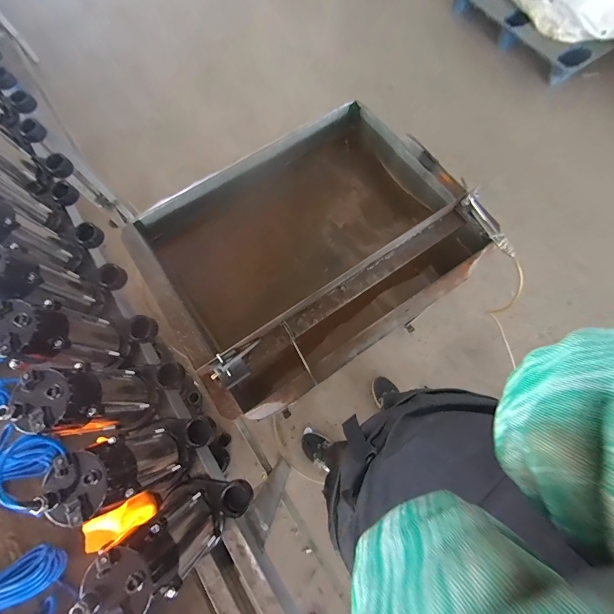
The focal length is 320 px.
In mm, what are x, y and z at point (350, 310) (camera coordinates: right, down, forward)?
(124, 10, 900)

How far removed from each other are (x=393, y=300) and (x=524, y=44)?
2.000m

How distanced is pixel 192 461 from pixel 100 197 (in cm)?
137.8

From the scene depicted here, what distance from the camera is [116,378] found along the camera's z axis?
593mm

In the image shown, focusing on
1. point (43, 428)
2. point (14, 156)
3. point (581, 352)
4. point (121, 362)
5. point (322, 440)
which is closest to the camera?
point (581, 352)

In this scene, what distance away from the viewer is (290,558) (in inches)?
46.77

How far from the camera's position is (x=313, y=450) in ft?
4.253

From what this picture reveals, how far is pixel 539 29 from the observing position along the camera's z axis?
176.6 cm

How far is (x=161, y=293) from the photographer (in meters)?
0.710

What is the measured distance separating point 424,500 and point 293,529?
1.338 metres

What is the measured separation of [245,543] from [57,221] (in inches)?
31.79

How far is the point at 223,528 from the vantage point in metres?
0.567

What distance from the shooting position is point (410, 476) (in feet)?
1.123

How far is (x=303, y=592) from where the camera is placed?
3.789 feet

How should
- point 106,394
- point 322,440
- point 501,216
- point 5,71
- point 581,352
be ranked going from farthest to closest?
point 501,216 → point 322,440 → point 5,71 → point 106,394 → point 581,352

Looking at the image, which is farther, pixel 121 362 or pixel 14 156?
pixel 14 156

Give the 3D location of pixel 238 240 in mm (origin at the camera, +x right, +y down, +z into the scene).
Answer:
(-197, -190, 907)

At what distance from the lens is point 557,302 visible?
54.86 inches

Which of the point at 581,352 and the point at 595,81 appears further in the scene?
the point at 595,81

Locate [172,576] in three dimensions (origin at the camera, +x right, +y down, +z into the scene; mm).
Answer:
(-171, 342, 401)

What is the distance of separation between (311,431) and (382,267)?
2.881ft

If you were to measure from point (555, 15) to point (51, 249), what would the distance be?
8.458ft

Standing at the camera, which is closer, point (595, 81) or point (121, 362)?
point (121, 362)
